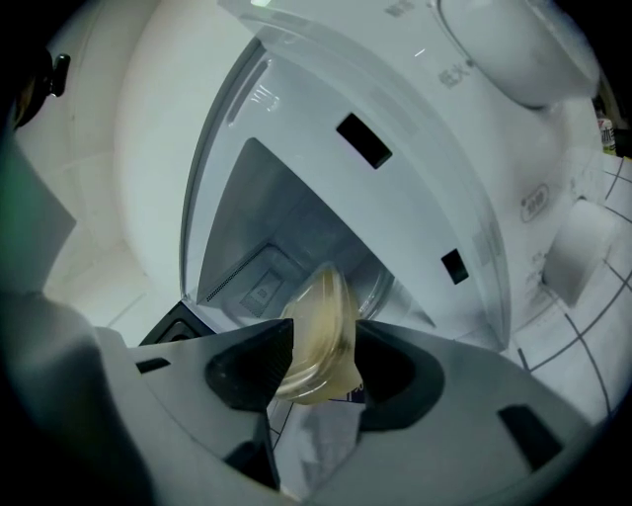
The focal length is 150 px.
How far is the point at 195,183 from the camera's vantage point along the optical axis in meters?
0.08

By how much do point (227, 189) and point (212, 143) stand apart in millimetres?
29

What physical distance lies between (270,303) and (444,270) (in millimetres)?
354

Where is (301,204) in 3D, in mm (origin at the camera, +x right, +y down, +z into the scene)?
(-41, -111, 352)

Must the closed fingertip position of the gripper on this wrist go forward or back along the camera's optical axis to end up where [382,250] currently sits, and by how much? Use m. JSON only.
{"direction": "back", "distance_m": 0.033}

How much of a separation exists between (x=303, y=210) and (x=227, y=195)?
28.3cm

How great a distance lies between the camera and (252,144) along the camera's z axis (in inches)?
2.59

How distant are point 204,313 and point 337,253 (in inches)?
12.69

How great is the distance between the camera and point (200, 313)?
0.691ft

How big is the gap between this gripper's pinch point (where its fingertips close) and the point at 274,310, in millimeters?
266

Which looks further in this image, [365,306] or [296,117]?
[365,306]

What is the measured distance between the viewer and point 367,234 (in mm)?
72

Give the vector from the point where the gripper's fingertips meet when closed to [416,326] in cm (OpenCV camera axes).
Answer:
(9.2, 1.4, 0.2)

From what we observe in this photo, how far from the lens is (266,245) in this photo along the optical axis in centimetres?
39.9

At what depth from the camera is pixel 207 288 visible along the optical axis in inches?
8.77

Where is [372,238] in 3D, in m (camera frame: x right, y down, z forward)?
(0.027, -0.006, 0.072)

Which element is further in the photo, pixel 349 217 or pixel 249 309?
pixel 249 309

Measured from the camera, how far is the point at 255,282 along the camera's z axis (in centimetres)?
34.7

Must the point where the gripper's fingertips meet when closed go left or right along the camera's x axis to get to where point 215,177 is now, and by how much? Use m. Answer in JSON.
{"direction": "left", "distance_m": 0.057}

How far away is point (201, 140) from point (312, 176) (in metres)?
0.07

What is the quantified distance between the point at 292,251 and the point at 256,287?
0.15 m

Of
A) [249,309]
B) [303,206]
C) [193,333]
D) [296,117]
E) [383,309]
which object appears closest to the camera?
[296,117]

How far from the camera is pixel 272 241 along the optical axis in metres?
0.42

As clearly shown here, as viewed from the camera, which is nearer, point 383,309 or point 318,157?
point 318,157

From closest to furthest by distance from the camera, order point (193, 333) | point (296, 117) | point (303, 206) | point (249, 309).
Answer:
point (296, 117)
point (193, 333)
point (249, 309)
point (303, 206)

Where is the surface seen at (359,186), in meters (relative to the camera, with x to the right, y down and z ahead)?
(0.018, -0.028, 0.061)

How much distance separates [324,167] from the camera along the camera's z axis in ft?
0.20
